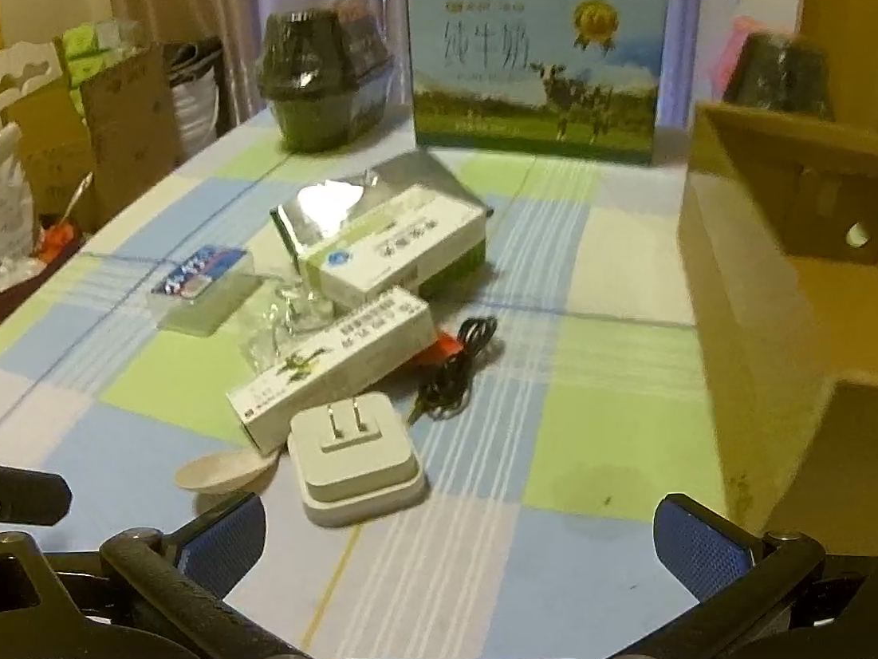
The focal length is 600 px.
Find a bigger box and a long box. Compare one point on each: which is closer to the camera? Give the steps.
Bigger box: at (394, 253), depth ≈ 39.1 cm
Long box: at (332, 362), depth ≈ 32.9 cm
Comparison: 32.9 < 39.1
Closer to the camera: long box
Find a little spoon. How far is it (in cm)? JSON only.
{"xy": [222, 471], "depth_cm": 29.9}
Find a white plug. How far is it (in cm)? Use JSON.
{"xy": [355, 454], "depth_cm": 28.9}
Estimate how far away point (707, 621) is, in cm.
6.5
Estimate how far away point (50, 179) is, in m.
1.069
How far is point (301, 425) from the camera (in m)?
0.303
